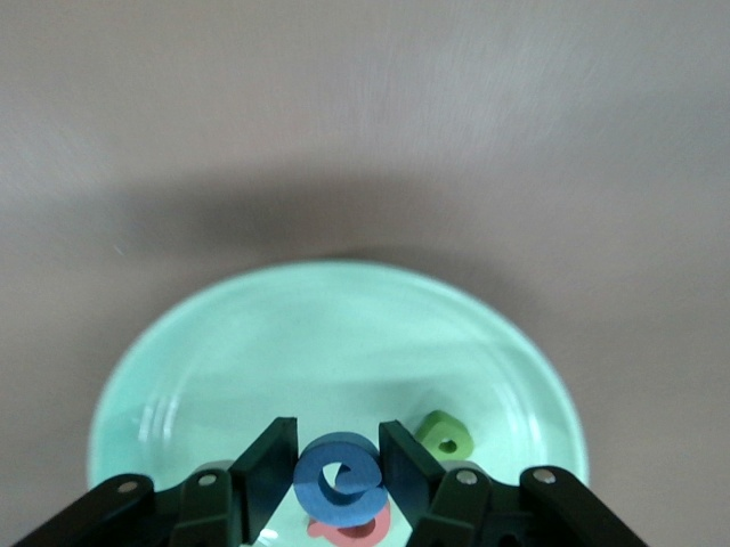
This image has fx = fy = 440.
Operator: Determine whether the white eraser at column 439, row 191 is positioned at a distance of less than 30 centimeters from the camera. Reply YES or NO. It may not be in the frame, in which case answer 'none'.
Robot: none
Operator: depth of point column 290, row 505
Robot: The range from the camera to point column 290, row 505 is 20.5 centimeters.
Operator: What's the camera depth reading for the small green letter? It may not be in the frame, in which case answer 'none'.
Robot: The small green letter appears at a camera distance of 18.6 centimeters.
